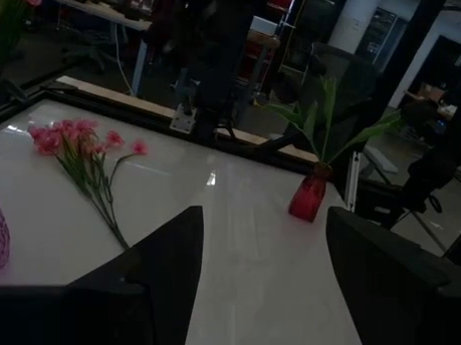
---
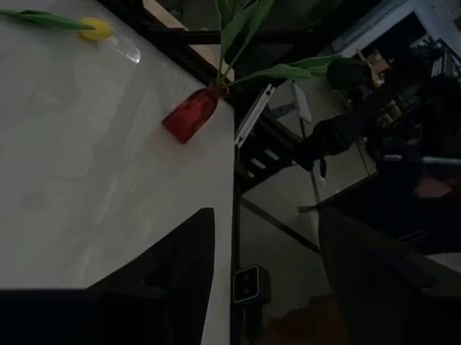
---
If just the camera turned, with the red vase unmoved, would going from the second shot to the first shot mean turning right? No
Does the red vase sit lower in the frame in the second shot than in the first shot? No
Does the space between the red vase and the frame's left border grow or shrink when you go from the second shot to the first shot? Grow
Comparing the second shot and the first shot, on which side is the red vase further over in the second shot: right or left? Left
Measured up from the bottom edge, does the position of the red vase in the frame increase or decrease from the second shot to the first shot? Decrease
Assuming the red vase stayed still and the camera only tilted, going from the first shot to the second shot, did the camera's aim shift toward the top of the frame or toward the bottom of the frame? Toward the bottom of the frame
